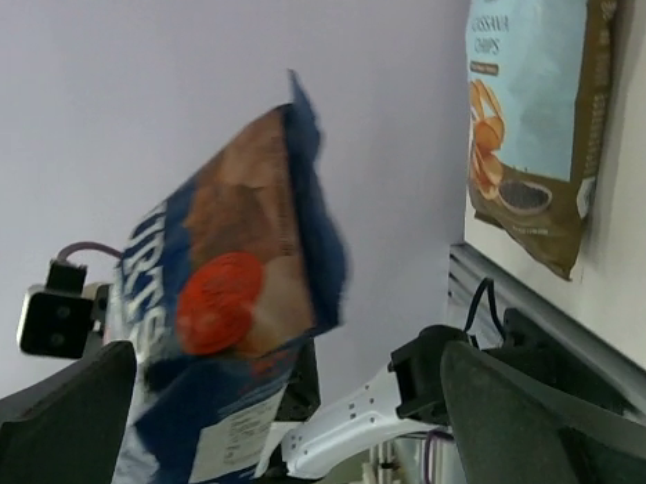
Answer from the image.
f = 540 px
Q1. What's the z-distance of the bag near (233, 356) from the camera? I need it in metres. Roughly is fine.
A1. 0.14 metres

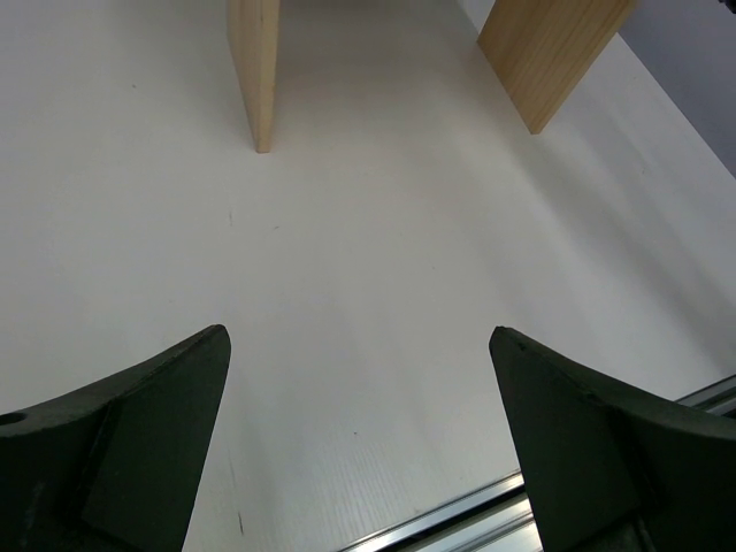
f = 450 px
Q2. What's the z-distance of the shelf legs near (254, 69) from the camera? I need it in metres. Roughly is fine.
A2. 0.43 metres

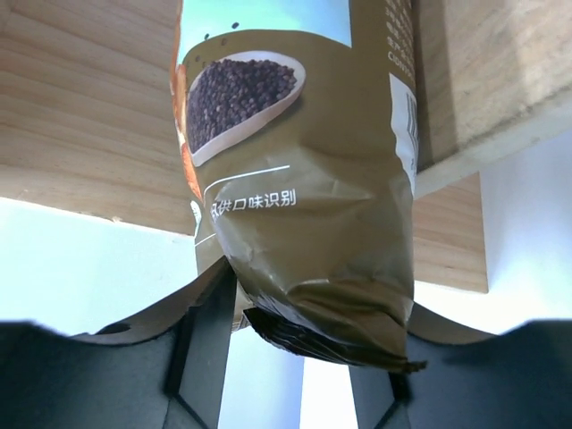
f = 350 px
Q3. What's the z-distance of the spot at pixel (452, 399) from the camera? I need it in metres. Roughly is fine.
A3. 0.05 metres

